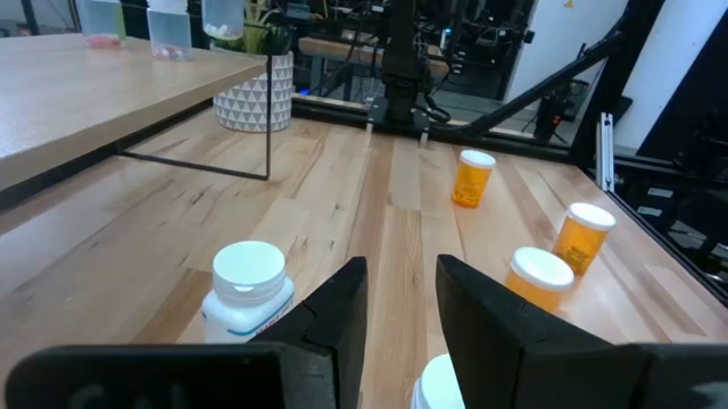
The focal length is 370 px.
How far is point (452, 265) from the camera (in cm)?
9.7
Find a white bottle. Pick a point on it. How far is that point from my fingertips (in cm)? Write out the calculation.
Where the fingertips would meet: at (401, 273), depth ≈ 11.0 cm
White bottle: at (248, 300), depth ≈ 19.5 cm
Ahead = object depth - fingertip depth = 19.5 - 11.0 = 8.5 cm
Right of the fingertips ≈ -7.3 cm
Down from the fingertips ≈ 3.0 cm
Distance = √(ahead² + right² + down²) = √(8.5² + (-7.3)² + 3.0²) = 11.6 cm
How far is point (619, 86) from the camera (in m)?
0.662
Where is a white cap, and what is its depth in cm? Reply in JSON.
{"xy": [539, 267], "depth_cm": 27.2}
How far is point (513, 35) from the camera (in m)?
1.937
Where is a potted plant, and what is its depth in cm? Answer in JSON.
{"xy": [241, 102], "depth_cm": 59.0}
